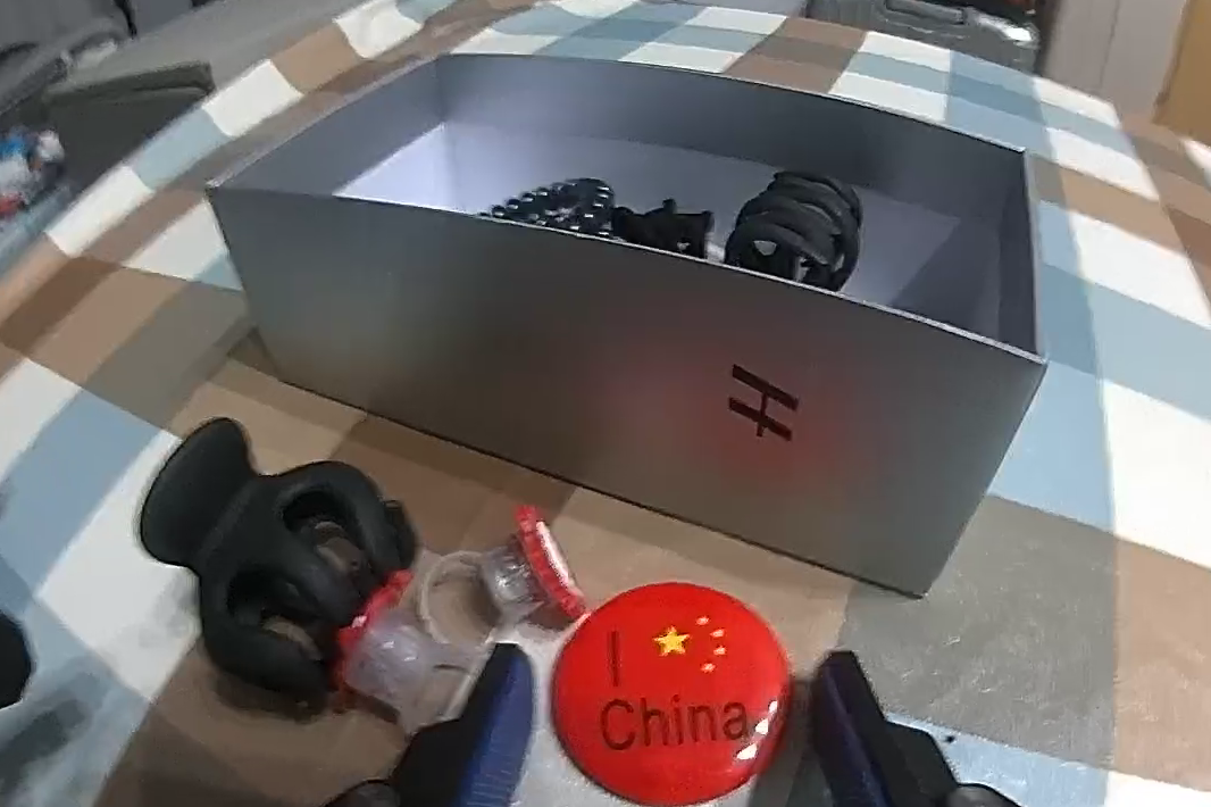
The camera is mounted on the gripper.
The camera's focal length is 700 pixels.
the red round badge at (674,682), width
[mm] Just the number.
42
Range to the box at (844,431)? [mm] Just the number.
114
